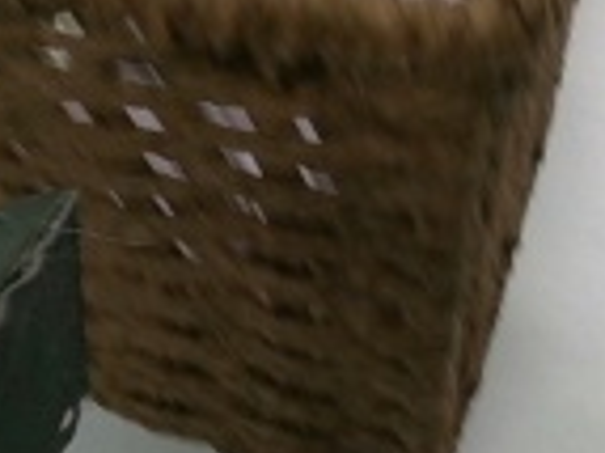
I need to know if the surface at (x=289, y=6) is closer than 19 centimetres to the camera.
Yes.
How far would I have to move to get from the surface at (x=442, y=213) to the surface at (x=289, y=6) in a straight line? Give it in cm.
3.6 centimetres.
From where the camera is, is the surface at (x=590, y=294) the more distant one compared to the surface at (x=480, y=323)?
Yes.
